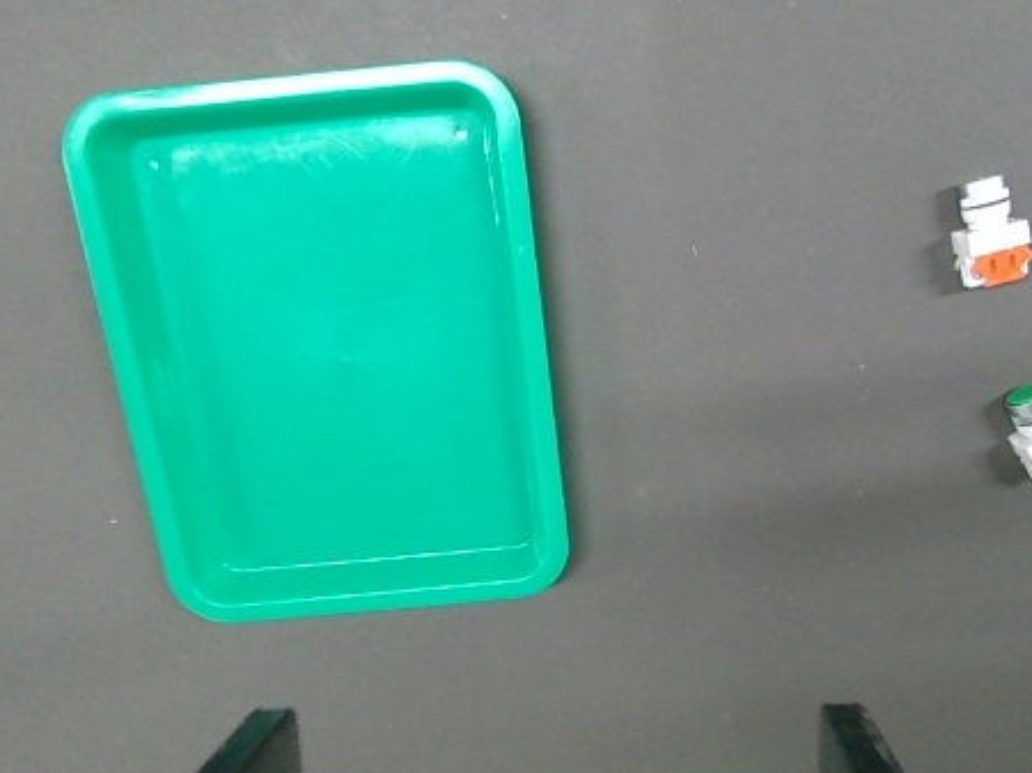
Question: Would you mind estimating how wide the green tray is?
Answer: about 10.5 inches

